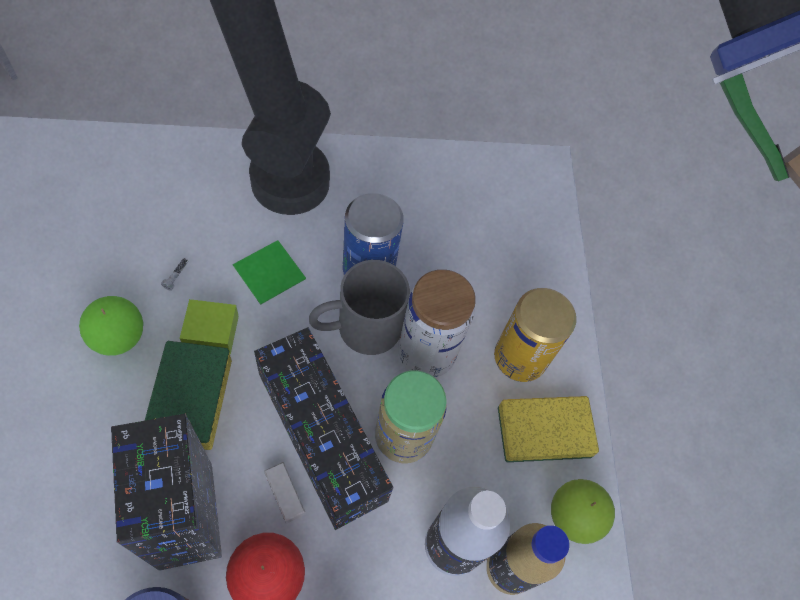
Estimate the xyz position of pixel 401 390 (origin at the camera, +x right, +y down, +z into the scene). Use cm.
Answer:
(0.1, 8.9, 73.1)

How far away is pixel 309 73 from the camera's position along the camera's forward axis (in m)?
1.91

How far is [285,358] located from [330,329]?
0.09 metres

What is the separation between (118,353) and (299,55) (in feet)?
4.32

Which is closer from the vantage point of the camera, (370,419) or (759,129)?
(759,129)

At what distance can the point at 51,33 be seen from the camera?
189.7 cm

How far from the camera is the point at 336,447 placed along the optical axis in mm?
753

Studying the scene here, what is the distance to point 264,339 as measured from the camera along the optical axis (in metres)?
0.88

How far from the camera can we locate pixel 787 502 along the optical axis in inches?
59.25

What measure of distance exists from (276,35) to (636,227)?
49.19 inches

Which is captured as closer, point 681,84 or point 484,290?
point 484,290

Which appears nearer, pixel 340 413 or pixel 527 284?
pixel 340 413

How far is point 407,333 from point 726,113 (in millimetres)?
1558

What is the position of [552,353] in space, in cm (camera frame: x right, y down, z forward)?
(16.6, 5.8, 80.8)

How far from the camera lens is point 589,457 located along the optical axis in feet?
2.76

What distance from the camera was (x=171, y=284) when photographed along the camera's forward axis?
0.89m

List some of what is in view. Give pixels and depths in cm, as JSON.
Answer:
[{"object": "bottle", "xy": [528, 558], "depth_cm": 65.9}, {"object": "can", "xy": [534, 334], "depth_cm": 77.6}]

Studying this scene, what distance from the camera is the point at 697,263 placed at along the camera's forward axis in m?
1.75
